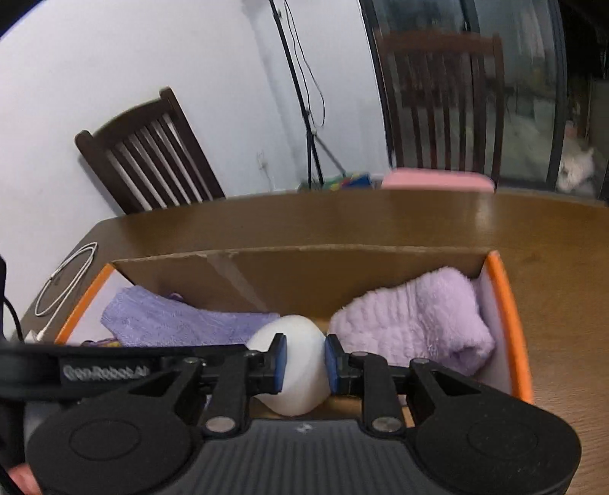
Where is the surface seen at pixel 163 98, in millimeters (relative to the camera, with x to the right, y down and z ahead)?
(-466, -581, 710)

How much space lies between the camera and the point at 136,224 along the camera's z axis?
481 mm

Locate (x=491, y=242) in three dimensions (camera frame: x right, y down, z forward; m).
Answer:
(0.183, -0.032, 0.235)

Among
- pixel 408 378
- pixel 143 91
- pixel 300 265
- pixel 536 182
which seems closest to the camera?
pixel 408 378

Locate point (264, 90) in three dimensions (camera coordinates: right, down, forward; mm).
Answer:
(-235, -1048, 1350)

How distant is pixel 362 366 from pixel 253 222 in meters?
0.295

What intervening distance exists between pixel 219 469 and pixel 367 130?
1748 mm

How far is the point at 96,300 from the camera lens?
225 mm

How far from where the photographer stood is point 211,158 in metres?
1.042

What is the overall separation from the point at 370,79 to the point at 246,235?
1441 mm

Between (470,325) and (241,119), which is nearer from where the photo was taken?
(470,325)

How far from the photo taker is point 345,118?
146.0 centimetres

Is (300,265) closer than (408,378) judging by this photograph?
No

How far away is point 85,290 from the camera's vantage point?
14.56 inches

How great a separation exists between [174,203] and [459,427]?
0.914 meters

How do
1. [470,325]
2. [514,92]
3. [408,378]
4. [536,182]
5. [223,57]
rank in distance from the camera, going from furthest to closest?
[536,182] → [514,92] → [223,57] → [470,325] → [408,378]

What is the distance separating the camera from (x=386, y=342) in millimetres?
145

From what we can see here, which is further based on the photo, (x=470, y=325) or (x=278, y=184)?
(x=278, y=184)

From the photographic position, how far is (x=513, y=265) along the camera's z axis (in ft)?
0.687

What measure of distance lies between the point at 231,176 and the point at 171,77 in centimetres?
53.8

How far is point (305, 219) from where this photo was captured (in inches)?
13.10

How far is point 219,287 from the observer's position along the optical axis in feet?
0.736

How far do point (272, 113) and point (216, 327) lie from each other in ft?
5.152
